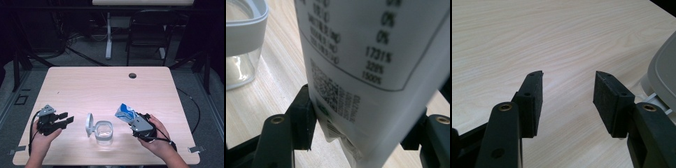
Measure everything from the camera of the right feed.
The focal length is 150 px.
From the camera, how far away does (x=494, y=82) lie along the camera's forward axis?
223 mm

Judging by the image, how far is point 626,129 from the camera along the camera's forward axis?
0.280 ft

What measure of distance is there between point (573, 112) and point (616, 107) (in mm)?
145

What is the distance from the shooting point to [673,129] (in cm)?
6.2

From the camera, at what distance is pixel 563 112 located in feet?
0.719

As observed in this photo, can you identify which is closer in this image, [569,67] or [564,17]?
[569,67]

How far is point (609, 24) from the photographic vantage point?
1.263 feet

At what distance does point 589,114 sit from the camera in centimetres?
22.8

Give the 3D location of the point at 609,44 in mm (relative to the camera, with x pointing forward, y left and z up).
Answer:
(337, -101, 85)

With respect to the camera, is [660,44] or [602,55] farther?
[660,44]

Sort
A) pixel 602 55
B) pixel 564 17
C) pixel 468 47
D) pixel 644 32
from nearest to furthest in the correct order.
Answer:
pixel 468 47
pixel 602 55
pixel 564 17
pixel 644 32

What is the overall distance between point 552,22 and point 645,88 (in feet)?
0.808

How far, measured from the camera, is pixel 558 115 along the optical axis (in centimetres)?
21.6

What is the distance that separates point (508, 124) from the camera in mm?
62

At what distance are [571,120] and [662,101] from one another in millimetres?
113

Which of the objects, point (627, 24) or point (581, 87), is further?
point (627, 24)

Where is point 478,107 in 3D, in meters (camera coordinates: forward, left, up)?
(0.197, 0.113, -0.031)

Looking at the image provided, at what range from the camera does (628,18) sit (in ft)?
1.401

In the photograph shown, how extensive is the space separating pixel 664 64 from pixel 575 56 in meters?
0.175

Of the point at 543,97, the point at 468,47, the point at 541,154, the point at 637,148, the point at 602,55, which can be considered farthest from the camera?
the point at 602,55

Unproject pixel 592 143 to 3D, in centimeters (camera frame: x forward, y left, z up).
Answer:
(20.3, -3.8, -8.0)

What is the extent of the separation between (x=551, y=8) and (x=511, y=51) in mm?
177

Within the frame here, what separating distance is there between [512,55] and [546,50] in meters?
0.062
